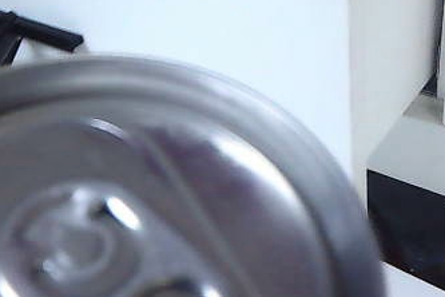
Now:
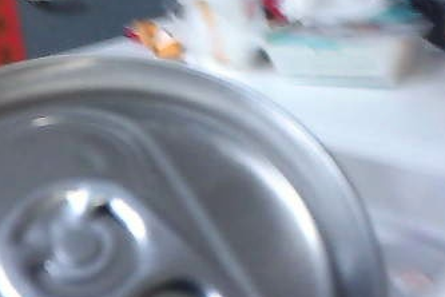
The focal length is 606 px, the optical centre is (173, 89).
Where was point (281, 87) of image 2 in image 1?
out of view
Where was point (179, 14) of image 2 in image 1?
out of view
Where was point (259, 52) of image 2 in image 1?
out of view
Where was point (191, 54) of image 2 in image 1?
out of view
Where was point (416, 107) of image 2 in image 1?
out of view
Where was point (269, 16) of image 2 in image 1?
out of view
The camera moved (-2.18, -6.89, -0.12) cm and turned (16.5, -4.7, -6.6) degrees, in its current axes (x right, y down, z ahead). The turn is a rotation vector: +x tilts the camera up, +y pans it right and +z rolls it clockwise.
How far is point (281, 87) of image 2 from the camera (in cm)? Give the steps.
Same point in image 1: out of view, so can't triangulate
Depth by eye ≈ 56.8 cm
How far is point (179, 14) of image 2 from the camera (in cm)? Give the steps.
Same point in image 1: out of view, so can't triangulate
Depth by eye ≈ 65.2 cm
